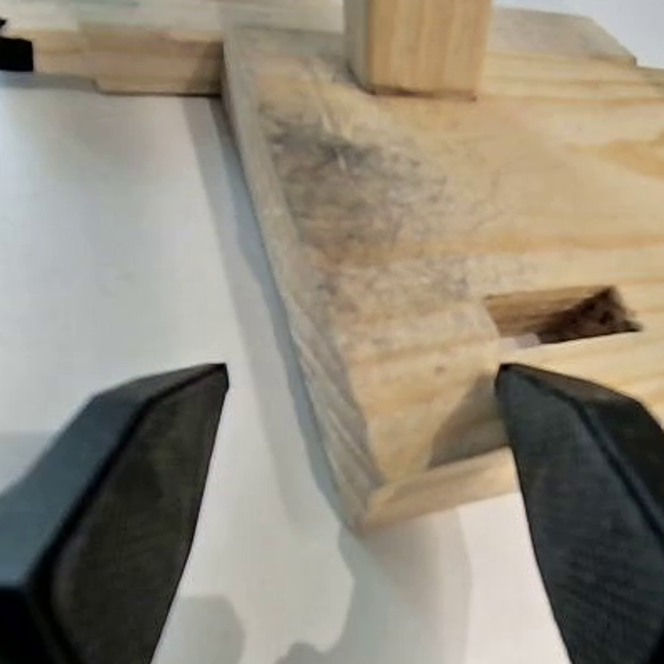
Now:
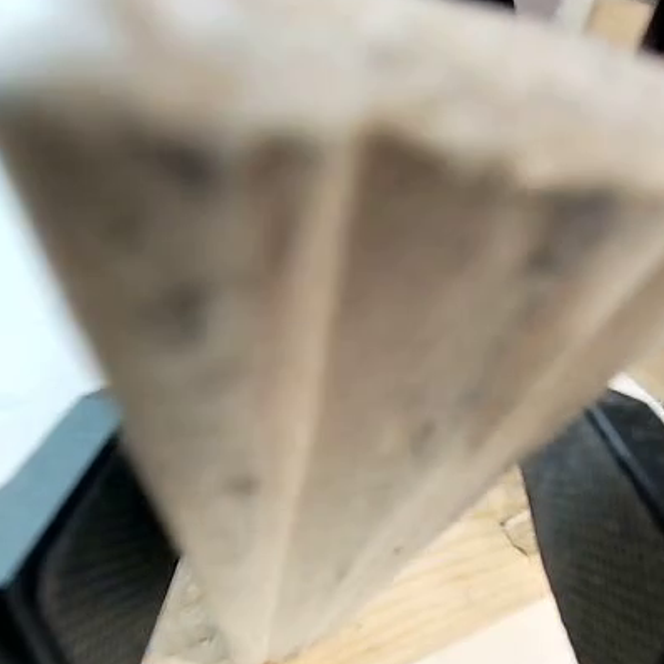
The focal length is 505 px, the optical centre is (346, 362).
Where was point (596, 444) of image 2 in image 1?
moved
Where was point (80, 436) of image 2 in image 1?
moved
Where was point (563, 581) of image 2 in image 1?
on the gripper
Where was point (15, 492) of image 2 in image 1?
on the gripper
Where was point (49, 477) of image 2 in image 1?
moved
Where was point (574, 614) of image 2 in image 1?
on the gripper
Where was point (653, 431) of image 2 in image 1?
on the gripper
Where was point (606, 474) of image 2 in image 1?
on the gripper
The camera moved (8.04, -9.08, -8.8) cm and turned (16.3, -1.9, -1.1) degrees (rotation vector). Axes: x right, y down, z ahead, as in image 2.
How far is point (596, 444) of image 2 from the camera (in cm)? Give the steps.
In image 1: it moved, so can't triangulate
Estimated depth ≈ 6.6 cm
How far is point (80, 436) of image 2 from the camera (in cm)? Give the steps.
In image 1: it moved, so can't triangulate
Estimated depth ≈ 6.3 cm
